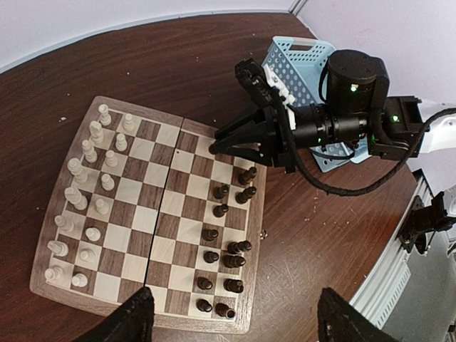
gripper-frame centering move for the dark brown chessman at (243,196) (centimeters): right 0.8 / down 6.6
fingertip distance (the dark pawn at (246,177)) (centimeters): 24.3
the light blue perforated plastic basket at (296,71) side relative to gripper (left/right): right
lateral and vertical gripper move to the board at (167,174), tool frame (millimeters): left 93 / down 37
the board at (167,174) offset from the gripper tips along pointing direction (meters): 0.220
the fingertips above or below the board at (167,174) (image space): below
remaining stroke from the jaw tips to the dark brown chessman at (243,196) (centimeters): 21.7
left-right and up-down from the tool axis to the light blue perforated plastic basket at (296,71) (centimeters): right 10.9 / up 10.0
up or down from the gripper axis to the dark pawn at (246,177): down
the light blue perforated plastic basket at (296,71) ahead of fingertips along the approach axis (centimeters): 38.7
